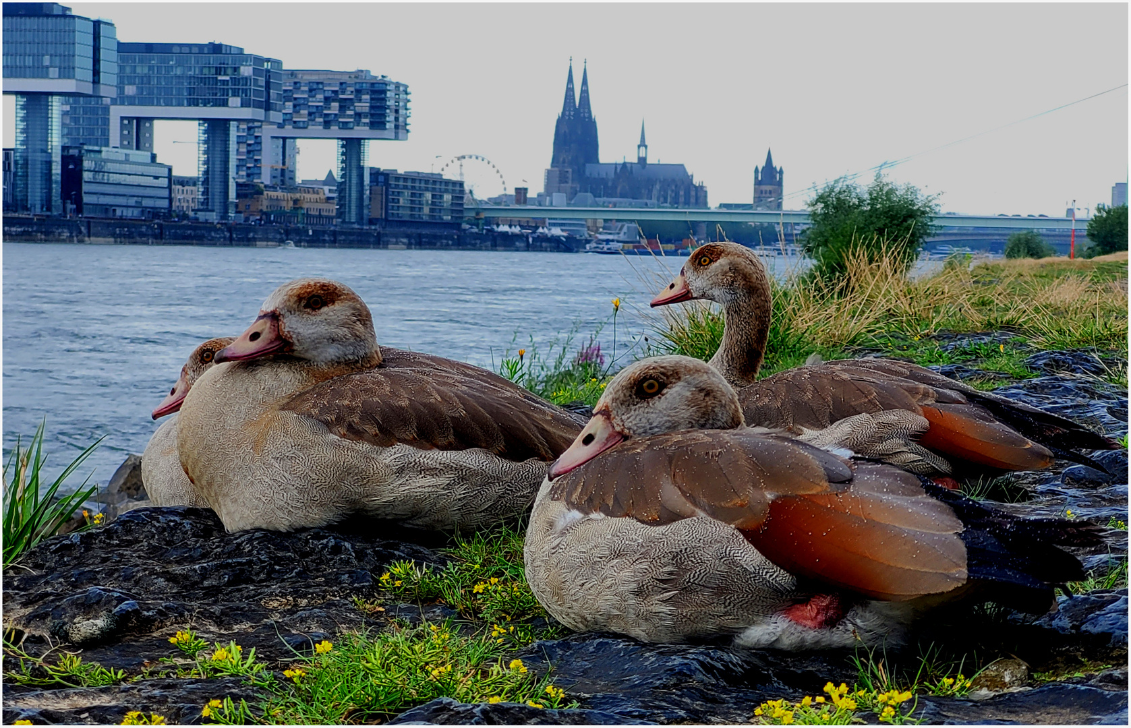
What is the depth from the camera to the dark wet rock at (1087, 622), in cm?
373.0
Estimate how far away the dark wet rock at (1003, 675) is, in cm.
348.4
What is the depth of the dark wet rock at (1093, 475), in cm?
603.1
